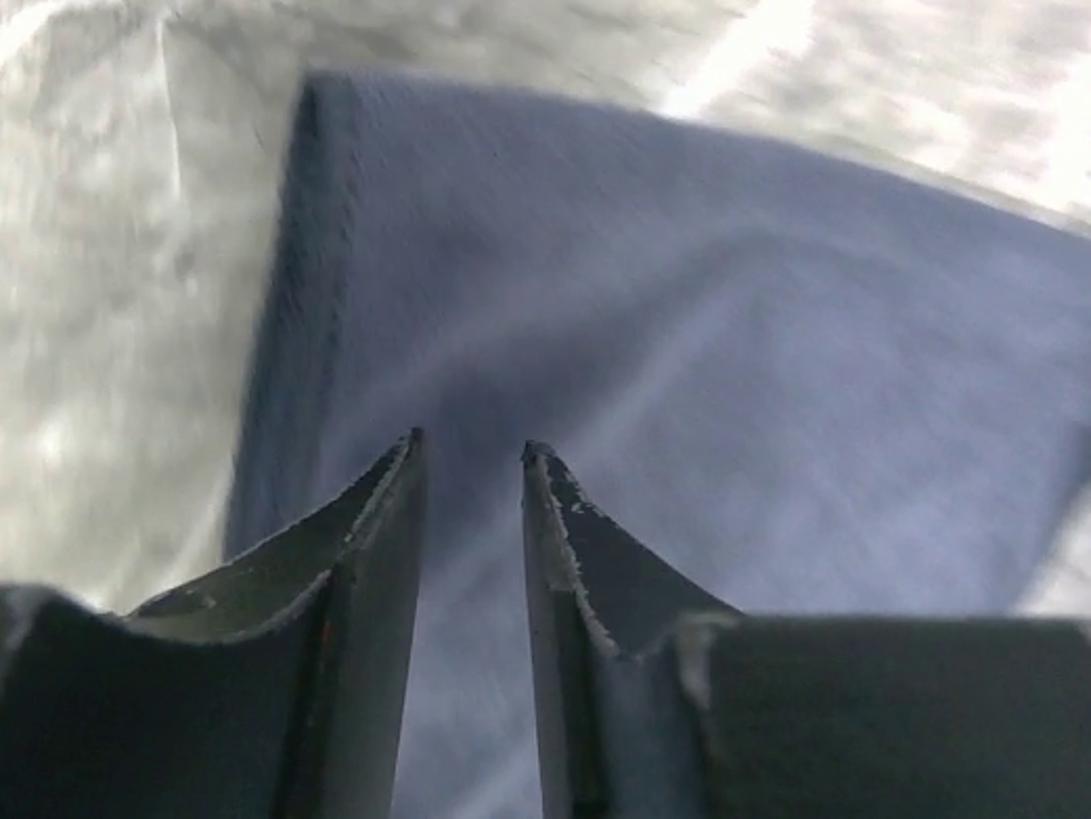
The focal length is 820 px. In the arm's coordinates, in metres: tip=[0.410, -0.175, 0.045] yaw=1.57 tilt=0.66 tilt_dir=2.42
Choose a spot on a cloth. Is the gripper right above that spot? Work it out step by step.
Cloth: at (847, 384)
Going straight down, the gripper lands at: (420, 399)
Offset right in the image ~ 0.126 m
Offset up in the image ~ -0.021 m
Image right, in the arm's axes = (cos(yaw), sin(yaw)) = (cos(1.57), sin(1.57)) = (0.001, 1.000)
Image up, in the arm's axes = (-sin(yaw), cos(yaw)) = (-1.000, 0.001)
Move = offset right * image right + offset up * image up = 0.126 * (0.001, 1.000) + (-0.021) * (-1.000, 0.001) = (0.021, 0.126) m
Goal = tip + move = (0.410, -0.175) + (0.021, 0.126) = (0.431, -0.049) m
Distance to move = sqrt(0.021**2 + 0.126**2) = 0.128 m
Lined up (within 0.02 m)? 0.128 >= 0.02, so no
